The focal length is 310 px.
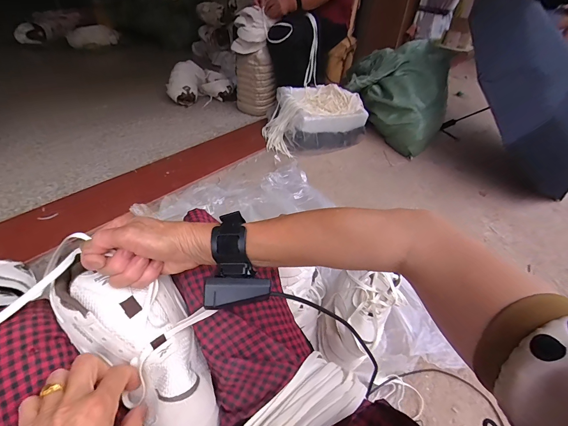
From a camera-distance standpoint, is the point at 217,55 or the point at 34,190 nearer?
the point at 34,190

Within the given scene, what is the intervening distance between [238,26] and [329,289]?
1113 millimetres

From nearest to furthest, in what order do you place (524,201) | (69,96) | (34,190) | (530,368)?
(530,368)
(34,190)
(524,201)
(69,96)

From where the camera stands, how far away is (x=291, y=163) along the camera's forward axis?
3.835 ft

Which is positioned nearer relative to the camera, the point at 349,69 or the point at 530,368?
the point at 530,368

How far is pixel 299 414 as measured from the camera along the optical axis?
12.22 inches

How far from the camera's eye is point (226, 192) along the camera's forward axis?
1057mm

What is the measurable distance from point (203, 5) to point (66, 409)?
7.862 feet

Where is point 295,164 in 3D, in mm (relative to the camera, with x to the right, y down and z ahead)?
(46, -190, 1191)

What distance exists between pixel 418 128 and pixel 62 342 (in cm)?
136.5

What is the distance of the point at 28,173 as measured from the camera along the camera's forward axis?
1.060 meters

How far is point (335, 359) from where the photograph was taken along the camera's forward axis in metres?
0.700

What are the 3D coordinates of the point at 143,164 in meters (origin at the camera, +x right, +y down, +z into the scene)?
(-0.520, -0.179, 1.137)

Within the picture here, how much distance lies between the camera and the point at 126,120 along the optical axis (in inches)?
55.07

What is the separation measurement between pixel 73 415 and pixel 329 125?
1.201m

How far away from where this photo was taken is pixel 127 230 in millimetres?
299

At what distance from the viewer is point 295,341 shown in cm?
38.4

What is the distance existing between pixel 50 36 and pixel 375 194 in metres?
2.461

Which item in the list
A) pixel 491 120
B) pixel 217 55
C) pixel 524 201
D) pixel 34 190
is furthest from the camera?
pixel 217 55

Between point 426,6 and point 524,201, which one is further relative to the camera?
point 426,6

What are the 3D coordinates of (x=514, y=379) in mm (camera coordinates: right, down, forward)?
(141, 102, 187)

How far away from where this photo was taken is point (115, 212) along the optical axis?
92.4 centimetres

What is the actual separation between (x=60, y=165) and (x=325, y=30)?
3.836 ft
